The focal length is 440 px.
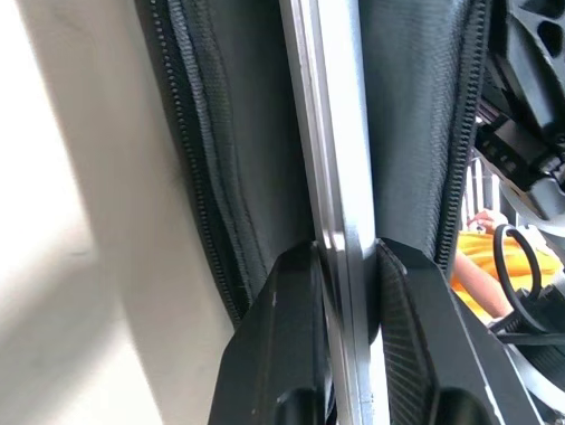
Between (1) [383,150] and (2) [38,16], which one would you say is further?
(1) [383,150]

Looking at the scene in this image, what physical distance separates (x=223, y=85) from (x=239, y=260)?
43mm

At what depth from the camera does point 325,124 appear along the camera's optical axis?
0.236 ft

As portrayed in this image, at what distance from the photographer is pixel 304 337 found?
66 millimetres

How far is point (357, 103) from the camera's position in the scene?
0.073 m

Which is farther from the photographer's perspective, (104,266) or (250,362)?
(104,266)

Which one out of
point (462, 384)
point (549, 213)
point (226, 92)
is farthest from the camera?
point (549, 213)

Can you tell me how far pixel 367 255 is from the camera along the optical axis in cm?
8.5

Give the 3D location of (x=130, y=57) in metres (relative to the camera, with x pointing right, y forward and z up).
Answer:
(-0.029, 0.086, 0.030)

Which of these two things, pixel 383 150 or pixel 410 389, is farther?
pixel 383 150

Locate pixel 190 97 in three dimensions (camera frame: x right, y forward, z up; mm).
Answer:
(-18, 85, 22)

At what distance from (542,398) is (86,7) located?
30.1cm

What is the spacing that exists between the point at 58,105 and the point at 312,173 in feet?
0.147

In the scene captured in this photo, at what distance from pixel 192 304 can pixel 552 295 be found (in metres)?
0.236

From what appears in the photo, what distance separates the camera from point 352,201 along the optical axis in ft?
0.260

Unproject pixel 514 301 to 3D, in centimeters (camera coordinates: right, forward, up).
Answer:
(14.6, 26.8, -5.6)

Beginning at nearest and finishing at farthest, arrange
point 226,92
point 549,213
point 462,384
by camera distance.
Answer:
1. point 462,384
2. point 226,92
3. point 549,213

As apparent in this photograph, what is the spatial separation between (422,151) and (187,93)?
50 mm

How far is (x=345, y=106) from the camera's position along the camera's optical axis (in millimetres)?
71

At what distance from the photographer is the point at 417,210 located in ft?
0.329

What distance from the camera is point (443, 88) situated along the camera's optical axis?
86 mm

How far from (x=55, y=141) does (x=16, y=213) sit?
1.4cm

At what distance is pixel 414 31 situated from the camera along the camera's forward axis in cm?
8.0
